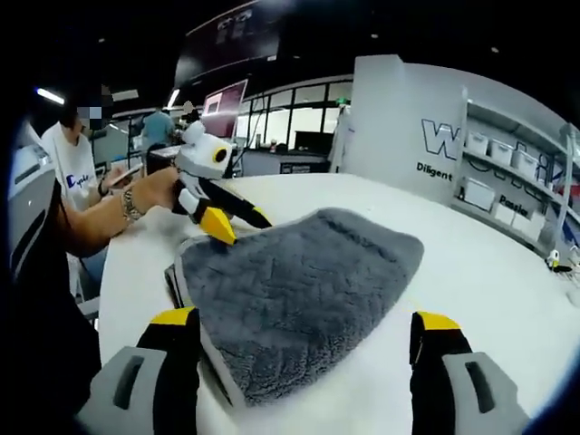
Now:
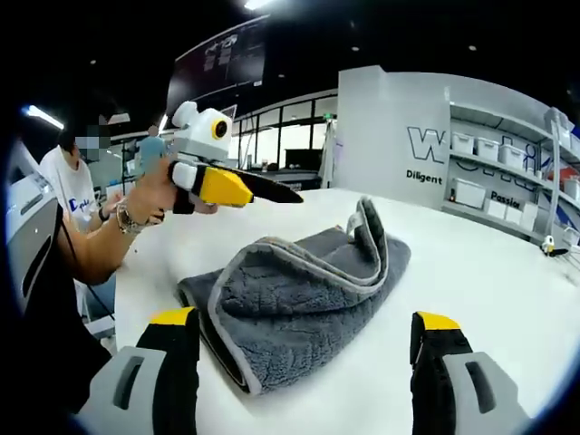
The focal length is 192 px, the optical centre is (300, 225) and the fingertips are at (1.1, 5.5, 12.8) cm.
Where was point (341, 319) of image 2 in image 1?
[344, 318]
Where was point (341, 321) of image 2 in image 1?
[344, 320]
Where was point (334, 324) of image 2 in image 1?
[336, 324]
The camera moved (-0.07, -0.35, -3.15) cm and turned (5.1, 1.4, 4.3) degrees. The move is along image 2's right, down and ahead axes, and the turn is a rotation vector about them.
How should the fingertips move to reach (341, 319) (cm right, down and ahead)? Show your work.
Match in image 1: (344, 318)
Lens distortion: small
Without the rotation = (344, 318) rotated by (-5.1, -1.4, -4.3) degrees = (349, 336)
Disparity in y = 336 - 319 = 17 px
Pixels from centre = 336 - 225 = 111 px
Depth = (focal length * move down - pixels from centre * move ahead) / disparity = (192 * (-0.35) - 111 * (-3.15)) / 17 = (-67.2 - (-349.65)) / 17 = 282.45 / 17 = 16.6 cm
Right of the camera: about 3.9 cm
Down from the camera: about 9.1 cm
Offset = (right, down, depth) - fingertips = (3.9, 9.1, 16.6) - (1.1, 5.5, 12.8) = (2.8, 3.6, 3.8) cm
Would closing now pinch that exact spot? no
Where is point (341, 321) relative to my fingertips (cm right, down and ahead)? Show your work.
Match in image 1: (344, 320)
Lens distortion: large, but it has little effect on this depth
Without the rotation = (344, 320) rotated by (-5.1, -1.4, -4.3) degrees = (349, 338)
Disparity in y = 338 - 321 = 17 px
Pixels from centre = 338 - 225 = 113 px
Depth = (focal length * move down - pixels from centre * move ahead) / disparity = (192 * (-0.35) - 113 * (-3.15)) / 17 = (-67.2 - (-355.95)) / 17 = 288.75 / 17 = 17.0 cm
Right of the camera: about 4.0 cm
Down from the camera: about 9.5 cm
Offset = (right, down, depth) - fingertips = (4.0, 9.5, 17.0) - (1.1, 5.5, 12.8) = (2.9, 4.0, 4.2) cm
Would closing now pinch that exact spot? no
